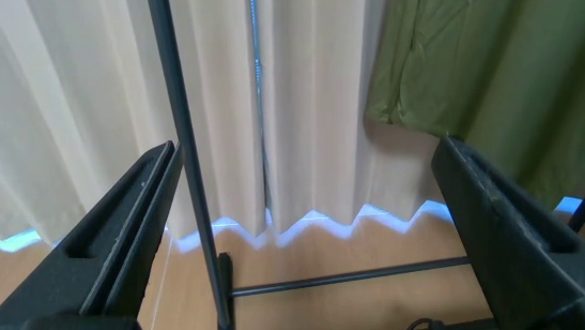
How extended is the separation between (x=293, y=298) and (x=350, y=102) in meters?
0.439

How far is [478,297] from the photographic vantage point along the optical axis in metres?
0.790

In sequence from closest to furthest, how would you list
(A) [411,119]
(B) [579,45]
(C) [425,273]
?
(B) [579,45] < (A) [411,119] < (C) [425,273]

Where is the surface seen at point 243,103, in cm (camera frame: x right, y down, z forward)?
(-8.7, -11.0, 62.0)

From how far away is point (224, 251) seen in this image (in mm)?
846

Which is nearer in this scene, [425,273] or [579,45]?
[579,45]

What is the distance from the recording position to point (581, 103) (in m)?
0.447

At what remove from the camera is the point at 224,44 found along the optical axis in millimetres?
563

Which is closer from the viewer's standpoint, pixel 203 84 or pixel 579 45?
pixel 579 45

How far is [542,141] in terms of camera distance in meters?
0.513

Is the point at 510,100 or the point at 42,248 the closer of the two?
the point at 510,100

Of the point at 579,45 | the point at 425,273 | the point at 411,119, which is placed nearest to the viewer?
the point at 579,45

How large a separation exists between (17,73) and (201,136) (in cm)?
33.1

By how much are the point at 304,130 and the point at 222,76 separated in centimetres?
19.6

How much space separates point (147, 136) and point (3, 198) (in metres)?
0.393

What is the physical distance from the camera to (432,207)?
0.952 metres

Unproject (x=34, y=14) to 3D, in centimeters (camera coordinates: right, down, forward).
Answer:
(-38.6, -22.6, 50.9)

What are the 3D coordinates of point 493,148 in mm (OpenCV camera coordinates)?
(304, -25, 533)

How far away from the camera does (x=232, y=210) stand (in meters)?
0.815

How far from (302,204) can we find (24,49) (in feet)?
2.001

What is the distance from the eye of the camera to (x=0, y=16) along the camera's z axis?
524mm

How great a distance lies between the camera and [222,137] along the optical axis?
68.8 centimetres

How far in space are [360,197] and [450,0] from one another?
1.534ft
